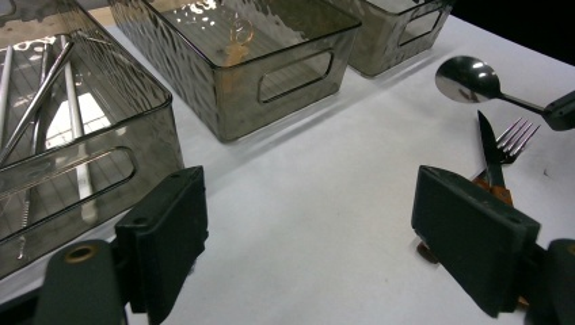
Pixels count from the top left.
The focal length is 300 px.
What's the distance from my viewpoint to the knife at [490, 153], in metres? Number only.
0.28
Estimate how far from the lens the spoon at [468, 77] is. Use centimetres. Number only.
25
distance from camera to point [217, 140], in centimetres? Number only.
26
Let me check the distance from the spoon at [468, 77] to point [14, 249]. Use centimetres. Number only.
34
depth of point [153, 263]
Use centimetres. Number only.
6
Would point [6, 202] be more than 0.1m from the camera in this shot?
yes
